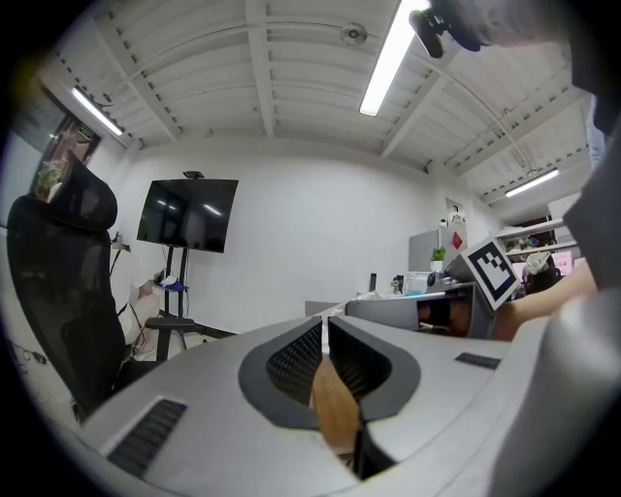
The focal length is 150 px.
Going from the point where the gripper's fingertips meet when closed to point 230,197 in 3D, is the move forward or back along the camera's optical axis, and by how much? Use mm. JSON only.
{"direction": "forward", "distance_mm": 1043}

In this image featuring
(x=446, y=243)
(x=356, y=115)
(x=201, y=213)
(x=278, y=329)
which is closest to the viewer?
(x=278, y=329)

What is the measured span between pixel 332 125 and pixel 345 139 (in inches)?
11.75

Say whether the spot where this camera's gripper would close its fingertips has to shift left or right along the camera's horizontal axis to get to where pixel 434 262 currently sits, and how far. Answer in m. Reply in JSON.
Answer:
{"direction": "right", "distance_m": 0.846}

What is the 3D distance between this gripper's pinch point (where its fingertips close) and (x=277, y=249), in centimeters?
147.4

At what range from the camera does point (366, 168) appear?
1.804 meters

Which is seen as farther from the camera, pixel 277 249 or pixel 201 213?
pixel 277 249

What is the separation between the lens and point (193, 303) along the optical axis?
128.6 centimetres

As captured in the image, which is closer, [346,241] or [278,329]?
[278,329]

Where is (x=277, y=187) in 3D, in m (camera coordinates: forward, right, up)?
(1.607, -0.497, 0.660)

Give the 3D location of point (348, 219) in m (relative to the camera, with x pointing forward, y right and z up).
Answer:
(1.660, 0.325, 0.283)

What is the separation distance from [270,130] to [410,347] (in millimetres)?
2275

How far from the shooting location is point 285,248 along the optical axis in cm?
152.3

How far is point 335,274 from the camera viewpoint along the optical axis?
155.1 cm

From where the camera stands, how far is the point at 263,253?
1.486 m

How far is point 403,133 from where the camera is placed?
140.4cm

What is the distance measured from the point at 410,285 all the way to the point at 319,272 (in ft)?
2.889

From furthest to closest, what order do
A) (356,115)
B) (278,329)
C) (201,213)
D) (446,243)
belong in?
(356,115)
(446,243)
(201,213)
(278,329)

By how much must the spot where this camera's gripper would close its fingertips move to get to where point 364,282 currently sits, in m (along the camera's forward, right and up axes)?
(1.466, 0.481, -0.381)

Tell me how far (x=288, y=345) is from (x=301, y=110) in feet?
7.246

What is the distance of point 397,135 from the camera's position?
1459mm

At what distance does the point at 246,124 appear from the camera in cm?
161.6

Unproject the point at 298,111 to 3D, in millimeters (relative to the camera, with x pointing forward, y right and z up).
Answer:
(1445, -280, 1667)

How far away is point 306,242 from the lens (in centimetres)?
156.1

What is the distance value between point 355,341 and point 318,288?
4.897 ft

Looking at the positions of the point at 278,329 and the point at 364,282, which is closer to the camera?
the point at 278,329

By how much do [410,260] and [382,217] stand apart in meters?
0.643
